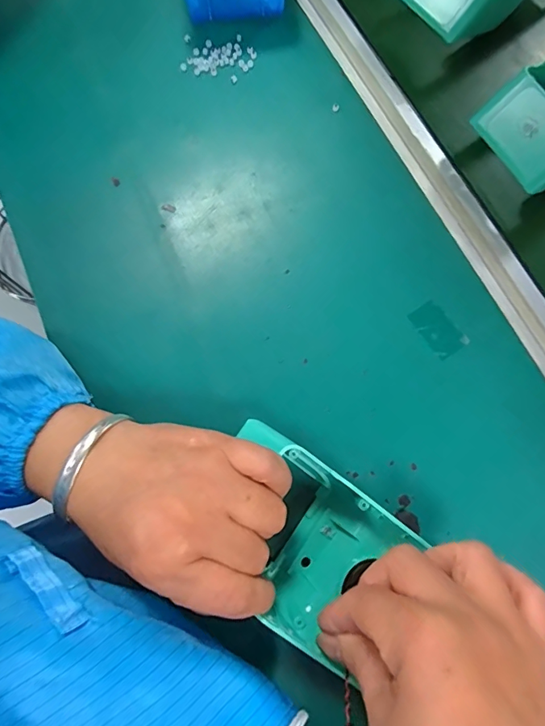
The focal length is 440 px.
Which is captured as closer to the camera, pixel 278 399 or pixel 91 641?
pixel 91 641

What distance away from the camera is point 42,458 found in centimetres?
23.4

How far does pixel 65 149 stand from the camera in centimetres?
34.2

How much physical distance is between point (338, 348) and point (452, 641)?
0.177m

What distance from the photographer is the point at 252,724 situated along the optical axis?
0.663 ft

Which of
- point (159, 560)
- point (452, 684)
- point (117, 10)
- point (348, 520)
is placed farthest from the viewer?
point (117, 10)

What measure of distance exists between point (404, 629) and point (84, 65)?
1.583ft

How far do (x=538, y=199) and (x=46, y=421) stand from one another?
383 mm

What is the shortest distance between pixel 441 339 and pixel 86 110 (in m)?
0.354

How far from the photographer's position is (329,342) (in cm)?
30.8

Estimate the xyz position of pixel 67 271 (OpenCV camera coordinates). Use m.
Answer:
(-0.156, -0.071, 0.322)

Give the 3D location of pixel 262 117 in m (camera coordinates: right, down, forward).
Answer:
(-0.008, -0.203, 0.343)

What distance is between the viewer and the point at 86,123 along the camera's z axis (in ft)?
1.176

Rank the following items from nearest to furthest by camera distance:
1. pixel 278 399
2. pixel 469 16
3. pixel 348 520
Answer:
pixel 348 520 → pixel 278 399 → pixel 469 16

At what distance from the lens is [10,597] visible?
0.175 m

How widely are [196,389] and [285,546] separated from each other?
114 millimetres

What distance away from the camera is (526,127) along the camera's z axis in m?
0.306

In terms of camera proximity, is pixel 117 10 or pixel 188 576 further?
pixel 117 10

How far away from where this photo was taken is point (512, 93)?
305mm

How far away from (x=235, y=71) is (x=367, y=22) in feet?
0.437

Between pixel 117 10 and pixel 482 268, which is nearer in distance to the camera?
pixel 482 268

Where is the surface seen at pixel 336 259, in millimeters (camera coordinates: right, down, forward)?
(48, -79, 322)

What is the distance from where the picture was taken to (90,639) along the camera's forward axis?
0.182 meters
